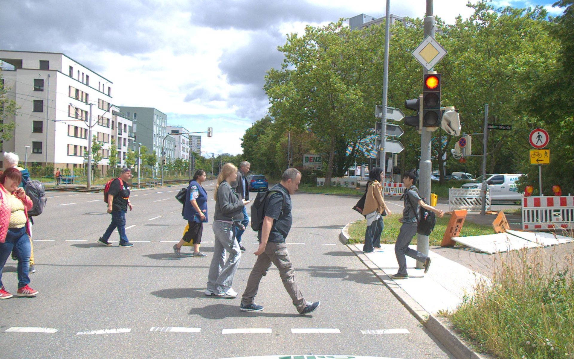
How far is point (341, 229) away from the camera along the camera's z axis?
1394 centimetres

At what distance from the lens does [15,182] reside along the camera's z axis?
5.93m

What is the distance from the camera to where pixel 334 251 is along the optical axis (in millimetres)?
9930

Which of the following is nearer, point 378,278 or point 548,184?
point 378,278

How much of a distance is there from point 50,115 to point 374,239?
2798 inches

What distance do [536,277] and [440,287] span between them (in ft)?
9.15

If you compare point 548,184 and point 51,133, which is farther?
point 51,133

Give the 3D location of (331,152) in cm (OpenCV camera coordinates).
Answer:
(390, -220, 4675)

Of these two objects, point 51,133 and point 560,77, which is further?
point 51,133

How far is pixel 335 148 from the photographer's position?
53.1 metres

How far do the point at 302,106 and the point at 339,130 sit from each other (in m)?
4.29

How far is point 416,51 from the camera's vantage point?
787cm

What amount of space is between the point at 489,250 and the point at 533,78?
348 inches

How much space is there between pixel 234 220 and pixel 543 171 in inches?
641

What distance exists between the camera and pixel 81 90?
259 feet

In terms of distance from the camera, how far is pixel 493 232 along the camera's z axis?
1294 cm

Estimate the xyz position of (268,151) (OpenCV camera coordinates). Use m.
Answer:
(-3.04, -3.22, 64.21)

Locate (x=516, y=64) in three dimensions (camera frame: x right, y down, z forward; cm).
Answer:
(921, -436, 1977)

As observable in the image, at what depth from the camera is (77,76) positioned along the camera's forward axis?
3036 inches

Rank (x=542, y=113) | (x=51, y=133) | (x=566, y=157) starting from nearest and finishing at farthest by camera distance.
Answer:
(x=542, y=113) < (x=566, y=157) < (x=51, y=133)

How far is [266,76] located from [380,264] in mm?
38254

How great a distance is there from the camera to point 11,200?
5938mm

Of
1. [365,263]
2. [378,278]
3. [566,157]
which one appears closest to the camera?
[378,278]
